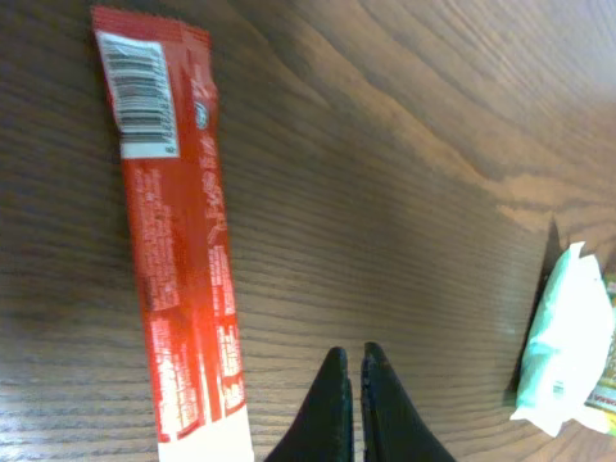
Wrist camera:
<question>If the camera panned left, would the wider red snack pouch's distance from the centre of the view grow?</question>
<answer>no</answer>
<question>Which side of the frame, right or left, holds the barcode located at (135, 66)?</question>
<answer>left</answer>
